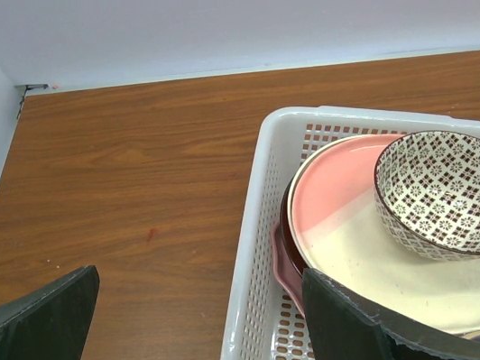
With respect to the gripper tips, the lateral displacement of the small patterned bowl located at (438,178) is 20.3 cm to the right.
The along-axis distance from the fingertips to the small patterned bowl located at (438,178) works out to 15.0 cm.
